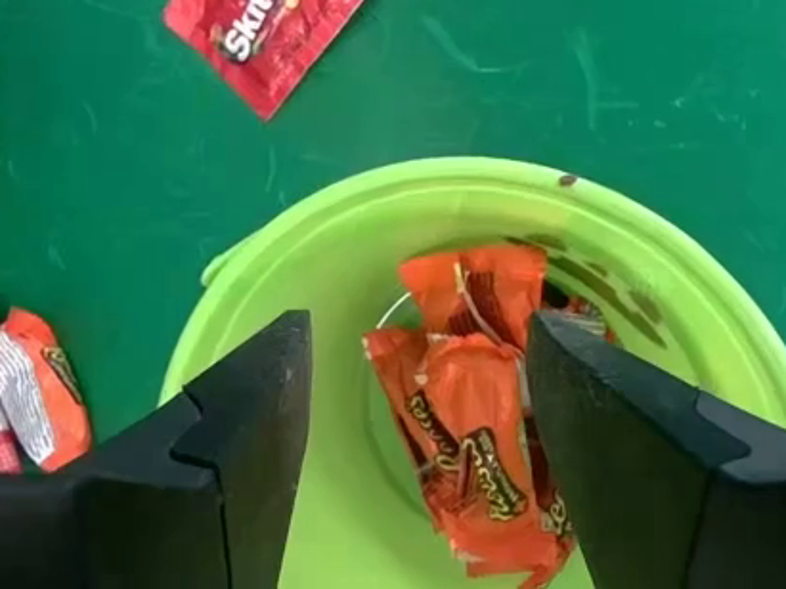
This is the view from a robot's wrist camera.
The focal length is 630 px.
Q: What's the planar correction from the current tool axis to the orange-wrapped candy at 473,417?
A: 1.9 centimetres to the right, 6.1 centimetres down
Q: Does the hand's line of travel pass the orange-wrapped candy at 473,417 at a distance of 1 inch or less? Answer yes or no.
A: no
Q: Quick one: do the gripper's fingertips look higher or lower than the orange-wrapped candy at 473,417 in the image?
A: higher
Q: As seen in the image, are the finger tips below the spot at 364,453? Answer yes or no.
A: no
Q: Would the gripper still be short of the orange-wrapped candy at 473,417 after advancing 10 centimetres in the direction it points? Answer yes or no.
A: no
